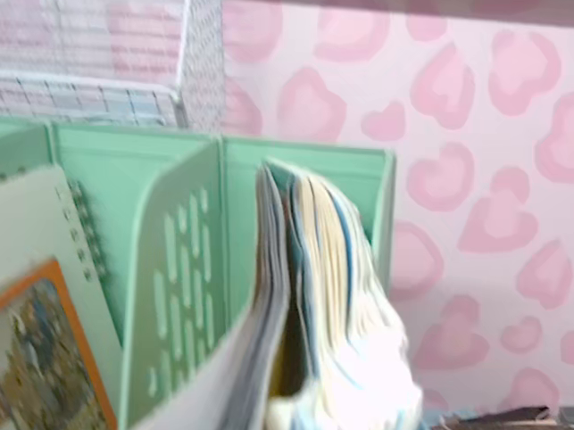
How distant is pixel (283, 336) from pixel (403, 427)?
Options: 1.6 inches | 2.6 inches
1.6 inches
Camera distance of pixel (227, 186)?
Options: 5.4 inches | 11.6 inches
11.6 inches
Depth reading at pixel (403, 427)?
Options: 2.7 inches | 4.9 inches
4.9 inches
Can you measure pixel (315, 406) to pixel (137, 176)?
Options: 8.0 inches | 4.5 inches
8.0 inches
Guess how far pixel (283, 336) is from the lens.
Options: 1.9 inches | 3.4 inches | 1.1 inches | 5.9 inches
5.9 inches
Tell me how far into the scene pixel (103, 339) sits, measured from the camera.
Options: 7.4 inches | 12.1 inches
12.1 inches
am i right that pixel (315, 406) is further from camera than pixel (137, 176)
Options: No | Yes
No
